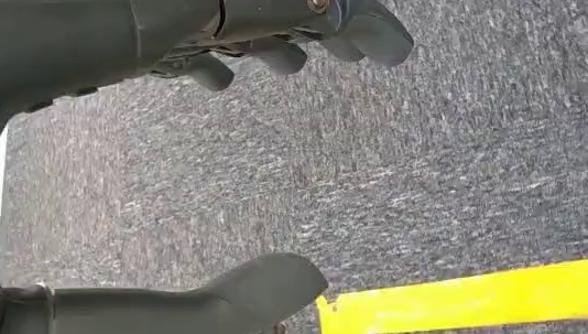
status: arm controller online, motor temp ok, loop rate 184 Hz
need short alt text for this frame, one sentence An open dark grey robotic hand over grey carpet with a yellow strip at the lower right.
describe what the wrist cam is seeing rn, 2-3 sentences A dark grey robotic hand reaches in from the left, with several fingers along the top and what looks like the thumb at the bottom. Behind it is a mottled grey carpet, with a strip of bright yellow tape at the lower right. The hand is open and nothing is between the fingers and thumb.
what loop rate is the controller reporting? 184 Hz
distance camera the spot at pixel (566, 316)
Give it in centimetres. 50.6 cm
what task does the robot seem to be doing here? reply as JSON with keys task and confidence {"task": "unclear, no object being handled", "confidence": "low"}
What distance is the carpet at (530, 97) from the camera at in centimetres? 55.9 cm
